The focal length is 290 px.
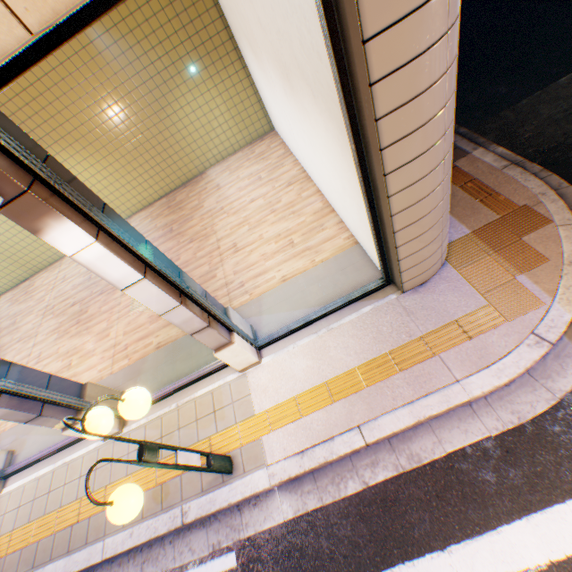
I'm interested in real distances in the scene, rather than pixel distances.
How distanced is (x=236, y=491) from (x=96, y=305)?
6461 mm

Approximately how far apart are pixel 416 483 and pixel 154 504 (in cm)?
369

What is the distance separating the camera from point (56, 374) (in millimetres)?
6859

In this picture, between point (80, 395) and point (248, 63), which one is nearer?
point (80, 395)

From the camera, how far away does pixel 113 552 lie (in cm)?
407

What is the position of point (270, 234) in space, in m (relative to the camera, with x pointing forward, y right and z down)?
(6.59, -0.36, -1.18)

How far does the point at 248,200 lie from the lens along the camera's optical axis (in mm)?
7738

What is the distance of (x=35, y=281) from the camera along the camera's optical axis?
1038cm

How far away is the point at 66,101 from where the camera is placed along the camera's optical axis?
24.4ft

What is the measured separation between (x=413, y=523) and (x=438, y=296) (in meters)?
2.84

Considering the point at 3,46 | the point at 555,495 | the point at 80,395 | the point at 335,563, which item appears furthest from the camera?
the point at 80,395

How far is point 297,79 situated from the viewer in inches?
146

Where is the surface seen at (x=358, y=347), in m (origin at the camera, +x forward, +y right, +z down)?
(4.30, 1.10, 0.92)

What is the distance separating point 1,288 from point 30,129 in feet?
20.9

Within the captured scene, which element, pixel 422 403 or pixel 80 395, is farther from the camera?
pixel 80 395

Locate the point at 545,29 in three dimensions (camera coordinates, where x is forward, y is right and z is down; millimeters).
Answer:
(7055, 6404, -6338)

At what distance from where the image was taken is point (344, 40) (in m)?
2.20

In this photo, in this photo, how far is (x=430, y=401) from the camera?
357 centimetres

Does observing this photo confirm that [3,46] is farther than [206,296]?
No

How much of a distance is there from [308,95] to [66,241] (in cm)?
314

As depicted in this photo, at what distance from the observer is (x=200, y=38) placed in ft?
24.0

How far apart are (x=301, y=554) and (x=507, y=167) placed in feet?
21.8

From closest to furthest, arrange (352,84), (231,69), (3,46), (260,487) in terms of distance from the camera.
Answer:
(3,46)
(352,84)
(260,487)
(231,69)
